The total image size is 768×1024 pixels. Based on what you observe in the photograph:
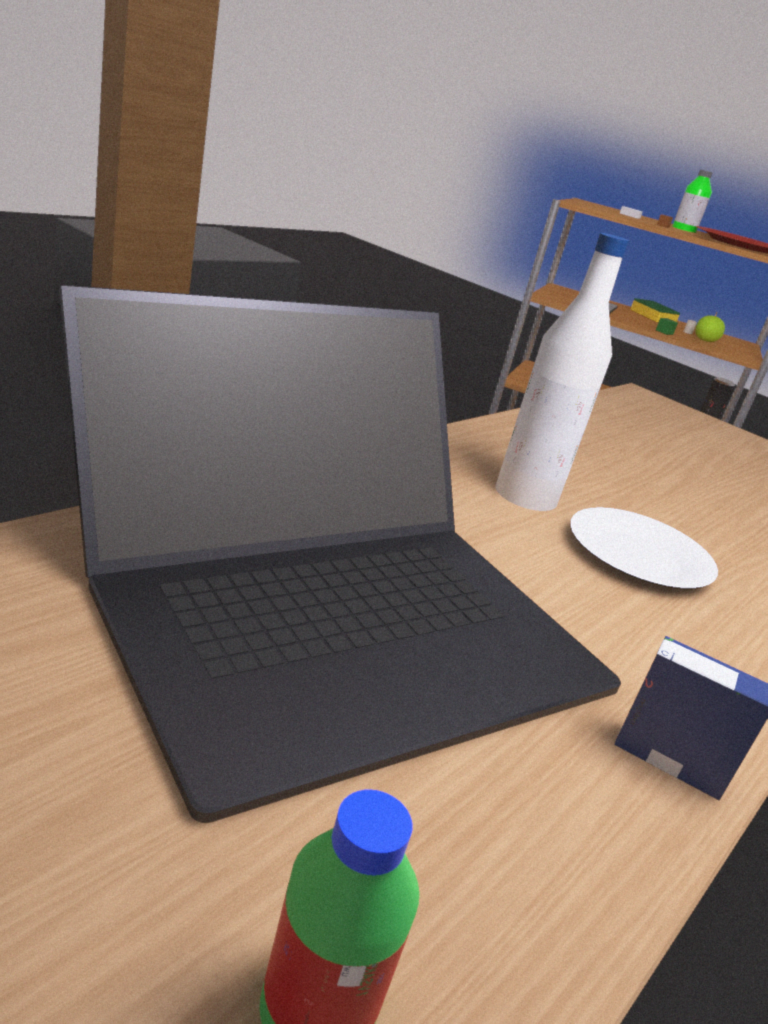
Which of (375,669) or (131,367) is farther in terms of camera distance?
(131,367)

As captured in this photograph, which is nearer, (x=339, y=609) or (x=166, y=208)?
(x=339, y=609)

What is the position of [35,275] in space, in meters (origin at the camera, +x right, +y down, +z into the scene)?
(-1.578, -1.071, 3.556)

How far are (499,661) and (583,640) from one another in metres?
0.113

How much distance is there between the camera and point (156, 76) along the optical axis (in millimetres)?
1875

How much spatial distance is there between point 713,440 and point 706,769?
879 mm

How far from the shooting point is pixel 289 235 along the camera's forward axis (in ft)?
19.230

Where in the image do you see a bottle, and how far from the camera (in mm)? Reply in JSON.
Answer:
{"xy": [562, 388], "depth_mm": 838}

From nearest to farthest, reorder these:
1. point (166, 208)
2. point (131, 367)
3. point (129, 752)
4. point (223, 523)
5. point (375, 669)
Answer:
point (129, 752), point (375, 669), point (131, 367), point (223, 523), point (166, 208)

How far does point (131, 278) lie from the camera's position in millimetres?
2074

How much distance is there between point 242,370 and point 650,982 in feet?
3.508

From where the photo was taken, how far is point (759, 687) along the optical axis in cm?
52.4

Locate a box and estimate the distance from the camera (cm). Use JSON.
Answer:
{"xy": [695, 717], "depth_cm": 53.5}

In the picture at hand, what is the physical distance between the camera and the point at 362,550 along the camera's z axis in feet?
2.346

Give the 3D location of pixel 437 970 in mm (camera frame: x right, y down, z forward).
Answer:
(27, 230, 393)

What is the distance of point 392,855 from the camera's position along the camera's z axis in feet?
0.979

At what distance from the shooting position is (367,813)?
0.310 metres

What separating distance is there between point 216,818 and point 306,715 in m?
0.095

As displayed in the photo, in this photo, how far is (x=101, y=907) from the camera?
15.11 inches
